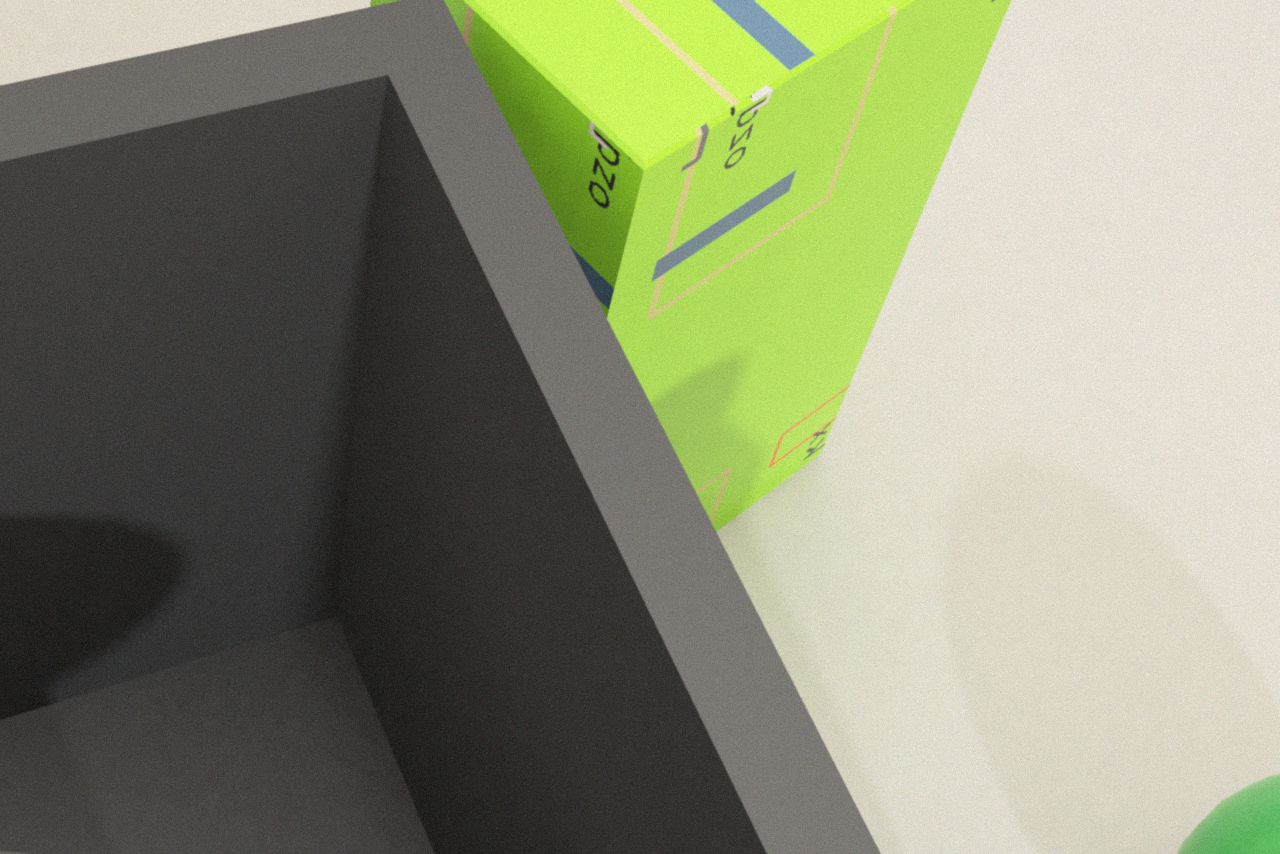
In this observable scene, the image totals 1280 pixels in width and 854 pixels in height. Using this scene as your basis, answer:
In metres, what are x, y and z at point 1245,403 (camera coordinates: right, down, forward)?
(0.145, -0.006, 0.536)

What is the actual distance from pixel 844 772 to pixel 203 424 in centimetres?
16.1

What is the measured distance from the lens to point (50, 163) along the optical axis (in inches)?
12.26

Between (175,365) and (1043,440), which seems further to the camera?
(1043,440)

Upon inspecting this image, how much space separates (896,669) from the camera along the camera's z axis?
0.482 metres

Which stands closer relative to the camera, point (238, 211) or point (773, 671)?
point (773, 671)

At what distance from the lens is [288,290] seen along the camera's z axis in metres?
0.361

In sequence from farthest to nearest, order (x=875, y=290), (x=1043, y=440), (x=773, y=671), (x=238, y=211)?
(x=1043, y=440), (x=875, y=290), (x=238, y=211), (x=773, y=671)

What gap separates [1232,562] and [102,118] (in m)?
0.297

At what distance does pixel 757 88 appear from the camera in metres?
0.339

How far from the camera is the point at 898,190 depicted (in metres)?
0.416

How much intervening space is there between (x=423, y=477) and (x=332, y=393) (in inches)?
1.26

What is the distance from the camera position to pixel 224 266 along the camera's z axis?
0.348 meters

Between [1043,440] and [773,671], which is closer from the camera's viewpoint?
[773,671]

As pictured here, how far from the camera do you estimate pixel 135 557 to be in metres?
0.410

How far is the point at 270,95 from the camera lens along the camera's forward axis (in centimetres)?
32.1

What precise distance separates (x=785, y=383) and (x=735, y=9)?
0.119m

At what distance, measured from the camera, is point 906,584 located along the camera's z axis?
1.620 feet

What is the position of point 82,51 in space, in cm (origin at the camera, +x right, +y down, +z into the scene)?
(-13.4, -9.0, 53.9)

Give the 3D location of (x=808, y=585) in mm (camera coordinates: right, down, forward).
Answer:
(37, 35, 490)

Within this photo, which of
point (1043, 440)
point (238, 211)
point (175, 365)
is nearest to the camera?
point (238, 211)

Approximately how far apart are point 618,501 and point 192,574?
0.512 feet

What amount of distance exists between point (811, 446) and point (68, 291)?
0.673 feet
